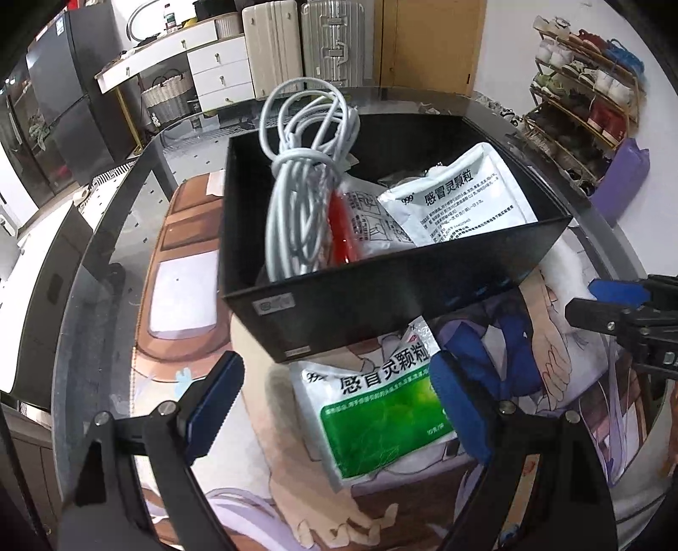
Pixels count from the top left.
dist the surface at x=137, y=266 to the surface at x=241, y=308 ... 94.7 cm
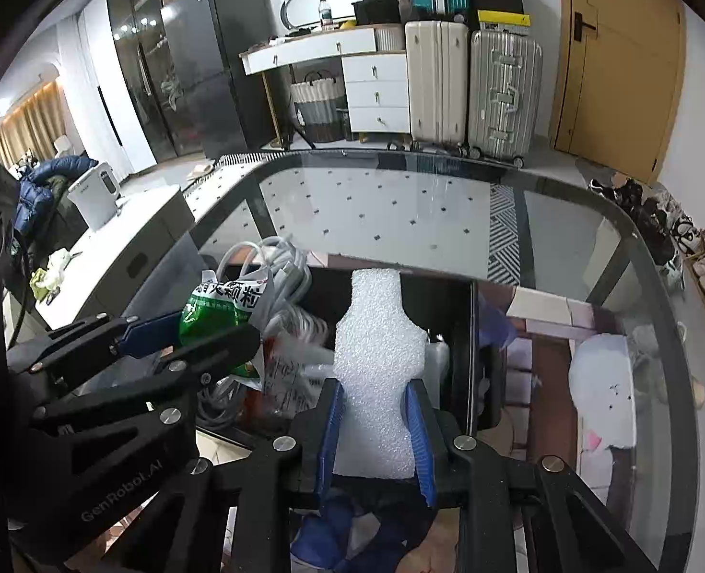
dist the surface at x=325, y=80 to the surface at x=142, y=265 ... 138.4 cm
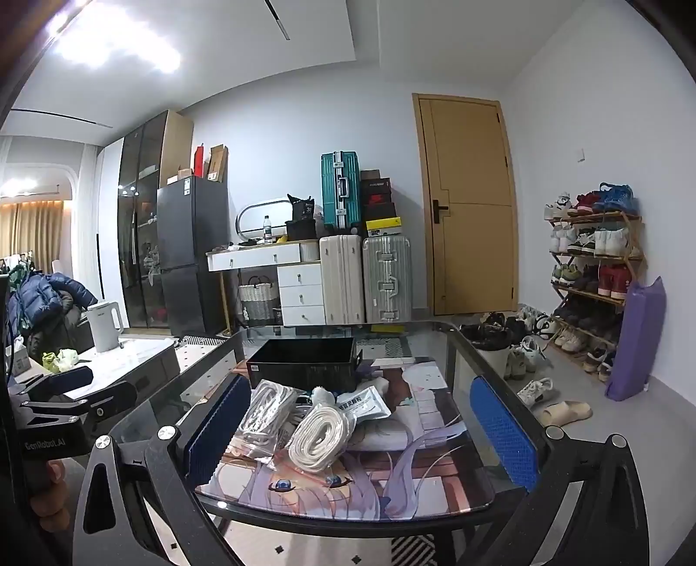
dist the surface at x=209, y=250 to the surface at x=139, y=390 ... 170.0 cm
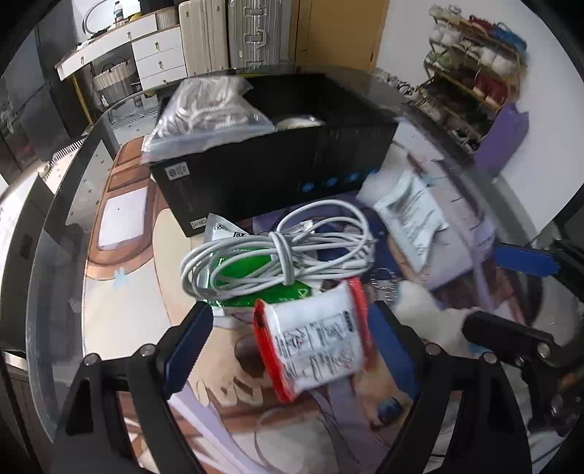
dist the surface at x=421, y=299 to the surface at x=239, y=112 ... 16.6 cm
